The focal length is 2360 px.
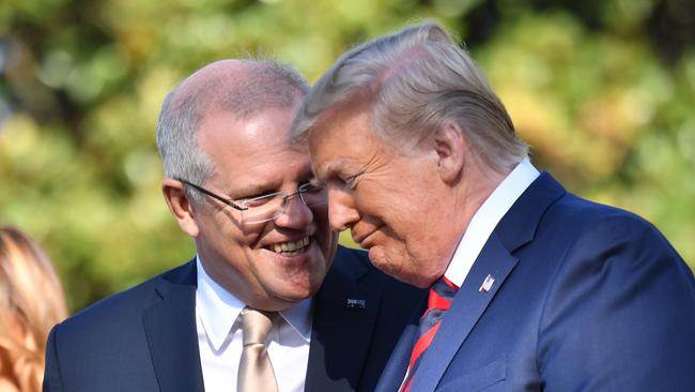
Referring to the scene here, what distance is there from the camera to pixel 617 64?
559 inches

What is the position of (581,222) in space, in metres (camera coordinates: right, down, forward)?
(0.49, 0.06, 4.96)

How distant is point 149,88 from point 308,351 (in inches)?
282

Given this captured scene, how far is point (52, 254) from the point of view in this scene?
14.8m

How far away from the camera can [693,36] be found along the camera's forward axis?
607 inches

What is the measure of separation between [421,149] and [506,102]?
27.7ft

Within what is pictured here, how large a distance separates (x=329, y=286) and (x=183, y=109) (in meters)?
0.71

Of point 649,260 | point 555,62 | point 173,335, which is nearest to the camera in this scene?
point 649,260

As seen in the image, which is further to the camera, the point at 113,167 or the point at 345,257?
the point at 113,167

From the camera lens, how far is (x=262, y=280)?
6770 mm

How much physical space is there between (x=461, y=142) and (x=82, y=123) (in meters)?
10.6

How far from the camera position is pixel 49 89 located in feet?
52.3

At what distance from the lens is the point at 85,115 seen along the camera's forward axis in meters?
15.6

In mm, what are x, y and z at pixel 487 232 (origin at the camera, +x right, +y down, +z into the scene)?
(312, 83, 5277)

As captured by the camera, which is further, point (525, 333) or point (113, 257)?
point (113, 257)

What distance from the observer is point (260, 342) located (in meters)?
6.84

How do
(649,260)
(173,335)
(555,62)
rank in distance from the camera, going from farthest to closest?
1. (555,62)
2. (173,335)
3. (649,260)

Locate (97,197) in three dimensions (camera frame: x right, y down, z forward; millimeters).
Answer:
(-1562, 10, 14758)

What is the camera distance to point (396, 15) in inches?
547

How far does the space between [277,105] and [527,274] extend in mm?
1964

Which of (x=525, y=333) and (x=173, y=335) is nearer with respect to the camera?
(x=525, y=333)

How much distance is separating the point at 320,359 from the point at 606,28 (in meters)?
8.14

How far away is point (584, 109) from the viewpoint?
1416 cm
